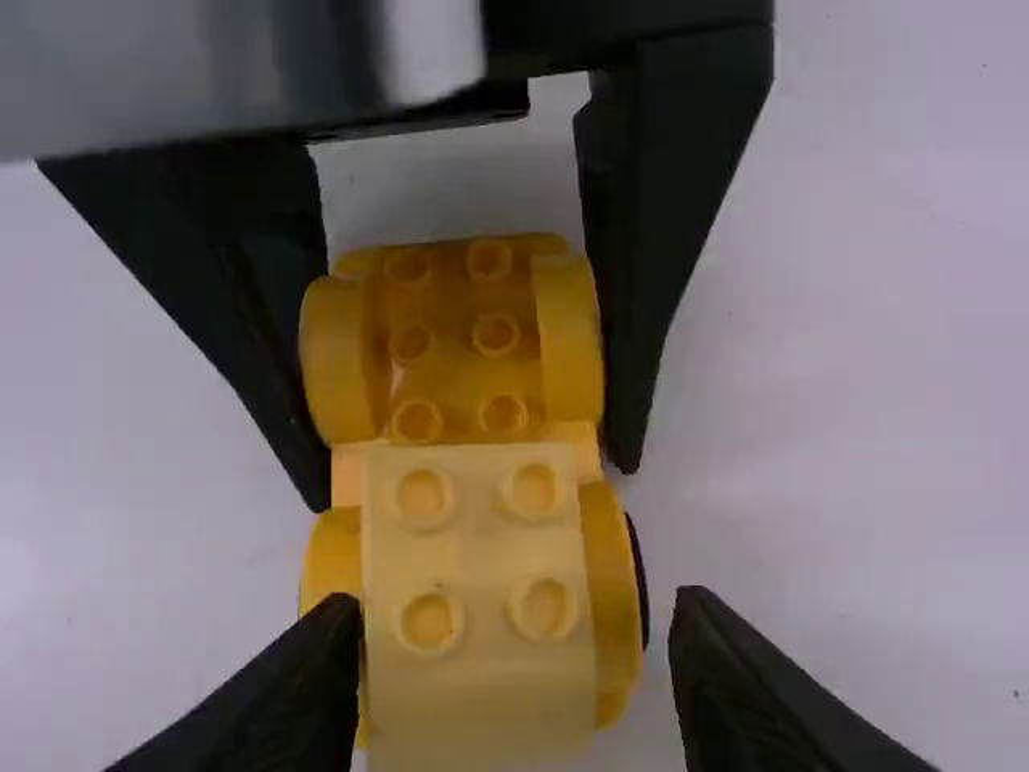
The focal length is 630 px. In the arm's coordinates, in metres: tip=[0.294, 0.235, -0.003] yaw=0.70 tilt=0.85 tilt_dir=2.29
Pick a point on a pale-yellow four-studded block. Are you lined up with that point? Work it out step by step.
Pale-yellow four-studded block: at (475, 693)
Spot straight below the gripper: (521, 624)
Offset right in the image ≈ -0.006 m
Offset up in the image ≈ -0.009 m
Image right, in the arm's axes = (cos(yaw), sin(yaw)) = (cos(0.70), sin(0.70)) = (0.765, 0.644)
Image up, in the arm's axes = (-sin(yaw), cos(yaw)) = (-0.644, 0.765)
Move = offset right × image right + offset up × image up = -0.006 × (0.765, 0.644) + (-0.009) × (-0.644, 0.765) = (0.001, -0.011) m
New position = tip + move = (0.294, 0.235) + (0.001, -0.011) = (0.295, 0.224) m
Length of the move = √(0.001² + (-0.011)²) = 0.011 m
Lined up (within 0.02 m)? 0.011 < 0.02, so yes
